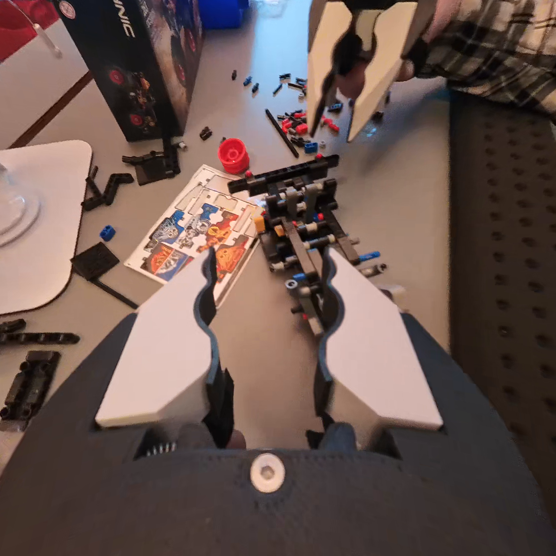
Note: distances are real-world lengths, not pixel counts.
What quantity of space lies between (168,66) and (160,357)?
345 millimetres

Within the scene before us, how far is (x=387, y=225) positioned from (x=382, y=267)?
9.7cm

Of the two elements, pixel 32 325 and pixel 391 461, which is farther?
pixel 32 325

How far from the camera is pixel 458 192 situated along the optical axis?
0.903ft

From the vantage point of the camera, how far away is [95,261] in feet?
0.833

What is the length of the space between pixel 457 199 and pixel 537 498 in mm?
280

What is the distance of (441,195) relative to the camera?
0.952 ft

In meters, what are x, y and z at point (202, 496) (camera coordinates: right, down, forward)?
(-0.013, 0.036, 0.046)

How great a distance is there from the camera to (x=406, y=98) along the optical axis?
1.207ft

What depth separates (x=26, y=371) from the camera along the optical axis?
206 mm

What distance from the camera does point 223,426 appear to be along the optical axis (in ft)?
0.611

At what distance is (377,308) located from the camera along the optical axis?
9.4 centimetres

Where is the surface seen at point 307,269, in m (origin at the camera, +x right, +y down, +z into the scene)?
(0.020, -0.006, 0.193)

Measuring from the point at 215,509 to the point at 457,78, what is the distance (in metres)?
0.447

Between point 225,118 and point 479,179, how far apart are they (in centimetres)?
29.5

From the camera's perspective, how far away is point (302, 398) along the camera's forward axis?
0.203 metres

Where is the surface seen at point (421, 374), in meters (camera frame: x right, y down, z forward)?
(0.037, 0.025, 0.072)

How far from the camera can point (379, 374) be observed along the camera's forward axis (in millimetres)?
72

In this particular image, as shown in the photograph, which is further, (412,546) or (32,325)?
(32,325)

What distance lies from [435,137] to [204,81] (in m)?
0.319
